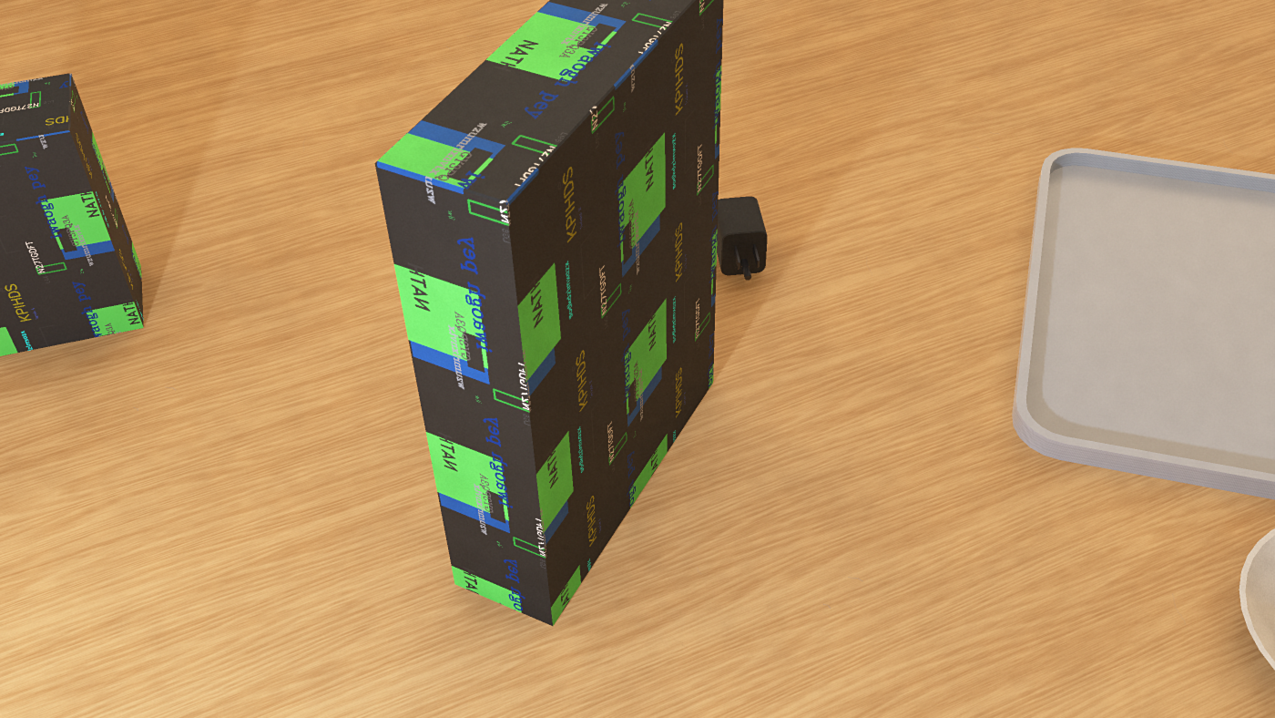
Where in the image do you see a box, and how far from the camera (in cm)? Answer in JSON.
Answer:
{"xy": [560, 281], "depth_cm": 58.9}

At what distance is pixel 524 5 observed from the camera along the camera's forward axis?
1175 mm

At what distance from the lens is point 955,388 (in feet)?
2.744

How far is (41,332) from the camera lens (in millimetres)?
869

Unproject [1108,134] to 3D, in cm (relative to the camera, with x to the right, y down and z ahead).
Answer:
(35.4, -16.9, 102.3)

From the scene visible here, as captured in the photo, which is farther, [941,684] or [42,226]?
[42,226]

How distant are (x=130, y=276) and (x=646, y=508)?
37.7 cm

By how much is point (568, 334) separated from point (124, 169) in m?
0.549

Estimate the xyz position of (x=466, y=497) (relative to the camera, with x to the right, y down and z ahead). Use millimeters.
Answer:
(-85, 69, 674)

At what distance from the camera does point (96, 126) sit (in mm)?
1057

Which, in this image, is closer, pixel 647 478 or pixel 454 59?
pixel 647 478

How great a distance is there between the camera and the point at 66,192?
2.649 ft

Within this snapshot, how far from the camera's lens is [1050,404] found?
821mm

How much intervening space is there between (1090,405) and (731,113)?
0.376 metres

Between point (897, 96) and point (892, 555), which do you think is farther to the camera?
point (897, 96)

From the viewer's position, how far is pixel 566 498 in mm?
677

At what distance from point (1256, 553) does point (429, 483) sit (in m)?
0.453

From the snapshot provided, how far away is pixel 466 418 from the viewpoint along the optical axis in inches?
24.75
